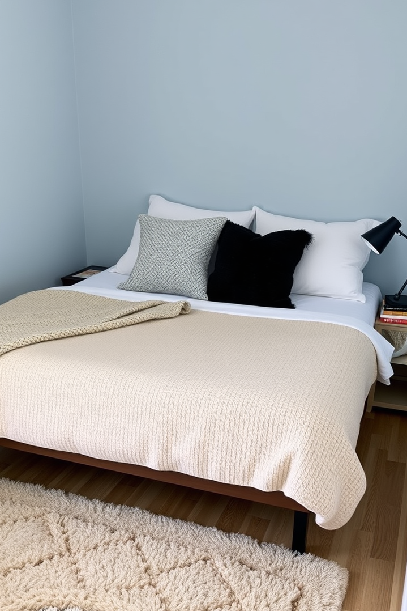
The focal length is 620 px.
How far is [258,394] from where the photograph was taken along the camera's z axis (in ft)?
6.31

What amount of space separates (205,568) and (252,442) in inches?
17.4

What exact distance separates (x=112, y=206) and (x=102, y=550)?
2.38 m

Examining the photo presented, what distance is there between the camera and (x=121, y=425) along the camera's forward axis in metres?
2.02

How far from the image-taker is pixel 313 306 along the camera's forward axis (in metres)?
2.96

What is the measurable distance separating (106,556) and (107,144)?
257cm

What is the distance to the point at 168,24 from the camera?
3.49m

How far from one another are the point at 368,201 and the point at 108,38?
1742mm

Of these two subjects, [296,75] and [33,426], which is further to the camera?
[296,75]

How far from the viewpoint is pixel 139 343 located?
2.35 meters

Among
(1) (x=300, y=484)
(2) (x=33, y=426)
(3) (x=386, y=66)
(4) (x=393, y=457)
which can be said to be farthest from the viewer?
(3) (x=386, y=66)

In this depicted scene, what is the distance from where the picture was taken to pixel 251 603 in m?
1.76

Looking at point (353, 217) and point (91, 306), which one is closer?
point (91, 306)

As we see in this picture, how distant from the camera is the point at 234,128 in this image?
3.50 metres

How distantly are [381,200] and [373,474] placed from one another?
150 cm

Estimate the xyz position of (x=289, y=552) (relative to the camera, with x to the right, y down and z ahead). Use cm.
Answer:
(29, 82, 200)

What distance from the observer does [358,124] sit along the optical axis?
10.8ft

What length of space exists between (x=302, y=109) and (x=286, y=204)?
1.64ft

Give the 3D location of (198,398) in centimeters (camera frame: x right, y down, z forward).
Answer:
(-2, 30, 194)

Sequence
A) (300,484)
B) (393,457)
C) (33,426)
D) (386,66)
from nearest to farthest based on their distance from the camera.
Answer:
1. (300,484)
2. (33,426)
3. (393,457)
4. (386,66)

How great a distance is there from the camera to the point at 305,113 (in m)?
3.36

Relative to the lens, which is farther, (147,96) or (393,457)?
(147,96)

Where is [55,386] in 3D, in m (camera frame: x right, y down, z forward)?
(-0.51, 0.28, 2.11)
